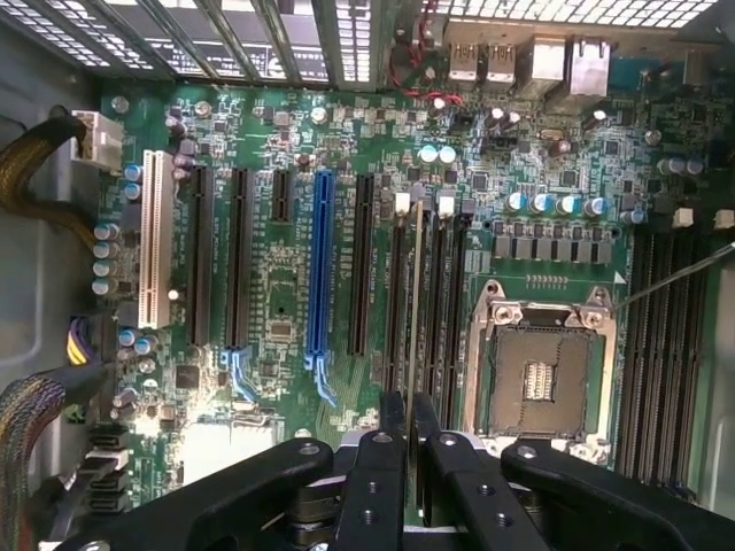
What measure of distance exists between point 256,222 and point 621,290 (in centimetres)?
19.0

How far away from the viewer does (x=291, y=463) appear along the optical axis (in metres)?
0.096

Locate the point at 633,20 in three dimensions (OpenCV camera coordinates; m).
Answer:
(0.110, -0.107, 0.184)

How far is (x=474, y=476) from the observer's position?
90mm

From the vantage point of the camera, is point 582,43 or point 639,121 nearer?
point 582,43

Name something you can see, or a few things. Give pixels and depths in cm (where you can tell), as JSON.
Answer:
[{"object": "blue socket", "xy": [319, 277], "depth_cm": 22.2}, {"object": "square metal CPU socket", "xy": [540, 367], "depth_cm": 23.2}, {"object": "ram", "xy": [412, 310]}]

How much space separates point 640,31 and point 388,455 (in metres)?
0.205

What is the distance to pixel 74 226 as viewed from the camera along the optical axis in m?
0.214

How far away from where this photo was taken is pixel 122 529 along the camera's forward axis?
7.2 centimetres

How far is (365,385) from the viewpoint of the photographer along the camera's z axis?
0.232 meters

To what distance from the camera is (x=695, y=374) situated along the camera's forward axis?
0.758 ft

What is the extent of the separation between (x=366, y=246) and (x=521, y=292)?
83 mm

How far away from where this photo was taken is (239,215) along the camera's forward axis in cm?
21.8

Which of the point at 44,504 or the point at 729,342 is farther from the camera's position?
the point at 729,342

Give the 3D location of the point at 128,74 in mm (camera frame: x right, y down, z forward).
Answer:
(-116, -101, 217)

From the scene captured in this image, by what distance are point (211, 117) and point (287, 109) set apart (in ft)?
0.125

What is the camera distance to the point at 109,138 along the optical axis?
0.208m

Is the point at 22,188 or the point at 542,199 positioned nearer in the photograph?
the point at 22,188
